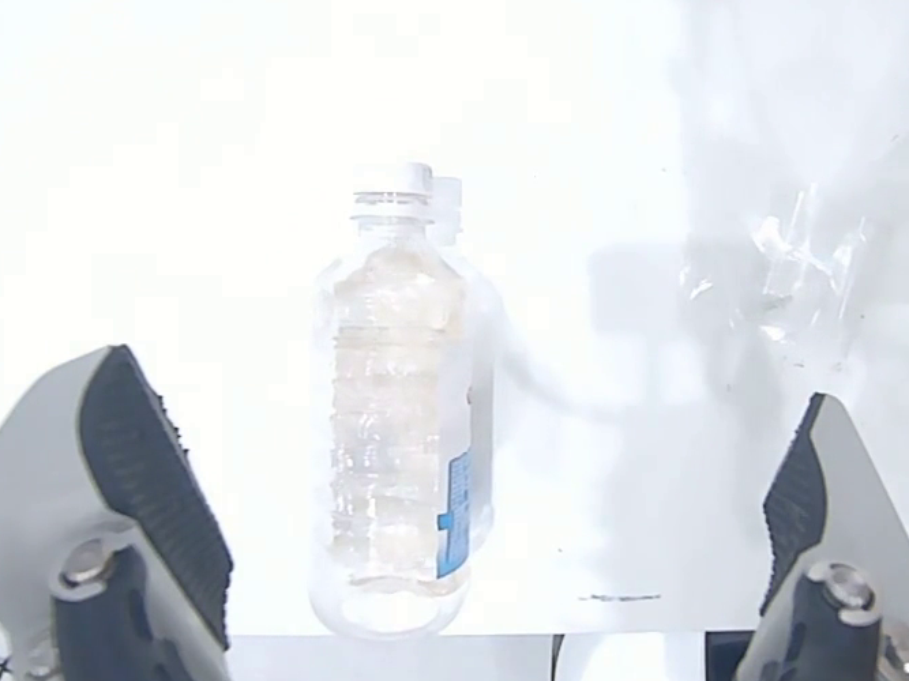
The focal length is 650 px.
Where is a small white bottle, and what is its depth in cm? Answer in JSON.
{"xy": [393, 309], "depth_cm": 21.2}
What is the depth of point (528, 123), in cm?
26.9
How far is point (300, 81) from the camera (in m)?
0.274
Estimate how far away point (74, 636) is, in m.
0.076
